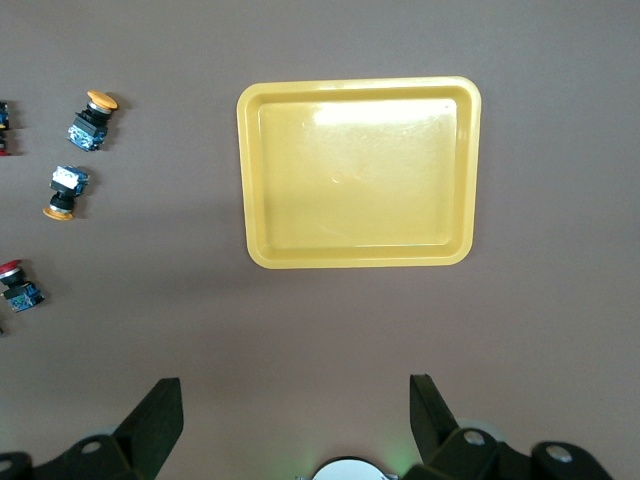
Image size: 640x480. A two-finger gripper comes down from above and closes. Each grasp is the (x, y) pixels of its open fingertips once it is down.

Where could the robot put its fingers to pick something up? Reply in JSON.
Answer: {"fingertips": [[93, 152], [101, 90]]}

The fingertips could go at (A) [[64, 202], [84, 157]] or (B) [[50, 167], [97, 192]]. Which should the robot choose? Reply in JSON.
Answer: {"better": "B", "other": "finger_hits_object"}

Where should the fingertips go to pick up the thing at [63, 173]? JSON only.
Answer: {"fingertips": [[49, 176], [92, 200]]}

